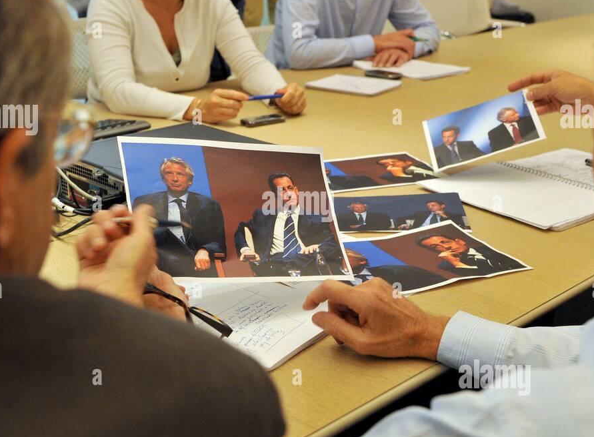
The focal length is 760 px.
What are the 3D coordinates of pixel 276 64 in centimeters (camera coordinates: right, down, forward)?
(-9, -64, 316)

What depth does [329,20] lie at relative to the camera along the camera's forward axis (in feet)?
10.5

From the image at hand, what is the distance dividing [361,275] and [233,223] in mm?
224

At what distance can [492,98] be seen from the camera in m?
2.41

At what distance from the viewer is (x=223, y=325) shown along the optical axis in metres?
1.04

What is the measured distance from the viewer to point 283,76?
279cm

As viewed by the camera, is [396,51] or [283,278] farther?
[396,51]

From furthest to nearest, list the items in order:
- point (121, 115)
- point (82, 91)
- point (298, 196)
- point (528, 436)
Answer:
1. point (82, 91)
2. point (121, 115)
3. point (298, 196)
4. point (528, 436)

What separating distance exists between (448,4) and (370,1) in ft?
2.67

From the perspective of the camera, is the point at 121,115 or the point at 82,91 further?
the point at 82,91

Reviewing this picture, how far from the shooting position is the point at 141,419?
55 cm

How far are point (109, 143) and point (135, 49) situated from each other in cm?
89

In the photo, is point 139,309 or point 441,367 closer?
point 139,309

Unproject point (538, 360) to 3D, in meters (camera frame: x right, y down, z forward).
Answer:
(0.32, 0.19, 1.01)

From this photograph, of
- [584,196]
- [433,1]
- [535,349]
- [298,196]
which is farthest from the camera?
[433,1]

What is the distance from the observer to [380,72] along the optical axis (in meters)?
2.68

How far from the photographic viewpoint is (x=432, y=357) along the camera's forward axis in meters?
1.03

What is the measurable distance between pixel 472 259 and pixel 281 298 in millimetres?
360

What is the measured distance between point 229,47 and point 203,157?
1421mm

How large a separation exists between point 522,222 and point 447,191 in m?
0.19

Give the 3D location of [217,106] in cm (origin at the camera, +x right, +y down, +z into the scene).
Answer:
(-22, -30, 208)

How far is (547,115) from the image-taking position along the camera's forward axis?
7.26 feet

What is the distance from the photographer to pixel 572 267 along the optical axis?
1291 millimetres
